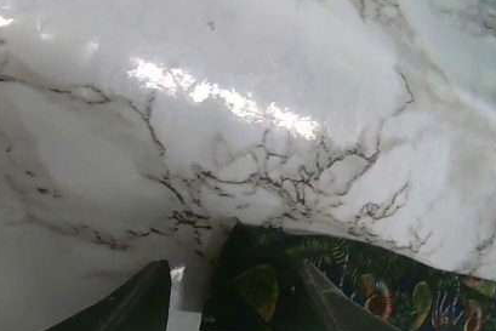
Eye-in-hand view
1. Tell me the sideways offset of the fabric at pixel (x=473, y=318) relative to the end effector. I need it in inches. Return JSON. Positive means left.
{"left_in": -4.7}
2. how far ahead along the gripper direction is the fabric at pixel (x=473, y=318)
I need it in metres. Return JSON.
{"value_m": 0.032}
